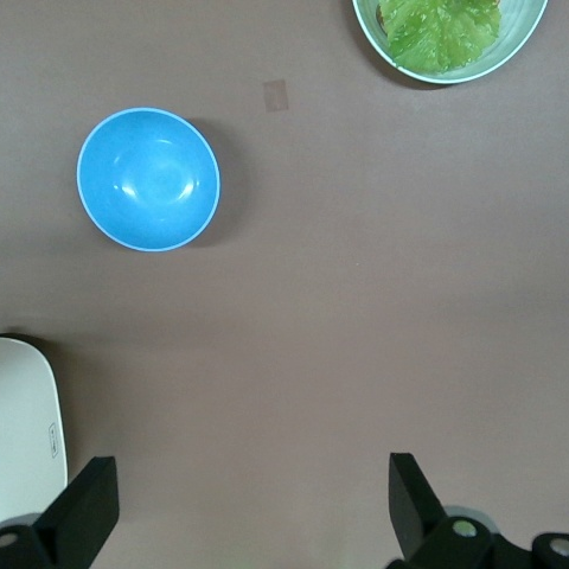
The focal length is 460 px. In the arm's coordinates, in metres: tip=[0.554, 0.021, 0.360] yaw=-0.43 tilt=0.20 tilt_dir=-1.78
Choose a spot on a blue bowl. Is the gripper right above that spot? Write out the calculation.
Blue bowl: pixel (147, 166)
Spot straight below the gripper: (259, 253)
Gap right in the image ≈ -0.112 m
Gap up in the image ≈ 0.097 m
Image right, in the arm's axes = (cos(yaw), sin(yaw)) = (cos(-0.43), sin(-0.43)) = (0.909, -0.417)
Image up, in the arm's axes = (-sin(yaw), cos(yaw)) = (0.417, 0.909)
Move = gap right * image right + gap up * image up = -0.112 * (0.909, -0.417) + 0.097 * (0.417, 0.909) = (-0.061, 0.135) m
New position = tip + move = (0.554, 0.021) + (-0.061, 0.135) = (0.493, 0.156) m
Distance to move = sqrt((-0.061)^2 + 0.135^2) = 0.148 m
Lined up (within 0.02 m)? 0.148 >= 0.02, so no
